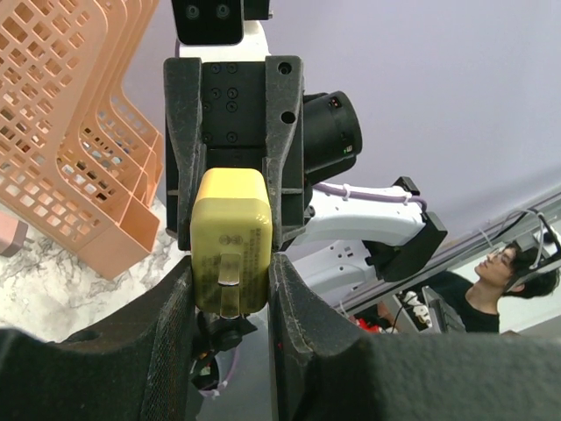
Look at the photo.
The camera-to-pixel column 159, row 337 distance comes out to 74 mm.
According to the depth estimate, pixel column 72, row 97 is 398 mm from the camera.
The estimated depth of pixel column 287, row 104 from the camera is 205 mm.
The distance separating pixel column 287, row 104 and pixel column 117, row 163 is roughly 514 mm.
